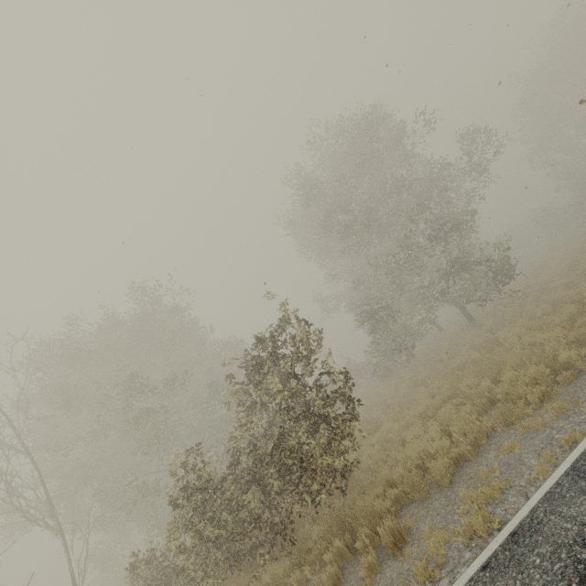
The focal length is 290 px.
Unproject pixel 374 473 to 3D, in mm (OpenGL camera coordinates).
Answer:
(2485, -5545, -8984)

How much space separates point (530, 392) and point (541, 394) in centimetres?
33

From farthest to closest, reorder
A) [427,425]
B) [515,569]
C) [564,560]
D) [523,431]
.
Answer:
[427,425] → [523,431] → [515,569] → [564,560]

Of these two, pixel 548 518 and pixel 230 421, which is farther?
pixel 230 421

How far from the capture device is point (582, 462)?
416 centimetres

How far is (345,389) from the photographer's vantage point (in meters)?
7.44

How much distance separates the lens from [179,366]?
21125 mm

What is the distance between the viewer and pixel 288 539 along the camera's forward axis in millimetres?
7555

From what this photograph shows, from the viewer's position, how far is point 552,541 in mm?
3410

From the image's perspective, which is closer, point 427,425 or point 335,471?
point 335,471

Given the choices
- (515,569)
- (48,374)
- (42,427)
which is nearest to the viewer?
(515,569)

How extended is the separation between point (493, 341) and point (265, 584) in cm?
1199

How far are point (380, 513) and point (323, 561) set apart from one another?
6.40 feet

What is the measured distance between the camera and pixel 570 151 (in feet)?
100

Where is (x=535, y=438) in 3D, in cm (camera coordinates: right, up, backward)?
(467, -280, -564)

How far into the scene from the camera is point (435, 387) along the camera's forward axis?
12172 mm

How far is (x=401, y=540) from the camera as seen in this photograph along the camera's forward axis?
17.7 feet

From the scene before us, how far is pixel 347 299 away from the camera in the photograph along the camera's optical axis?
3344 cm

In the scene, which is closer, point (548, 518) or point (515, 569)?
point (515, 569)

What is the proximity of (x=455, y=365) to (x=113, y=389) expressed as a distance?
18.0 metres

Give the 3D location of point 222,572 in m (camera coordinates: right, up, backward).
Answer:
(-1.83, -7.23, -7.57)
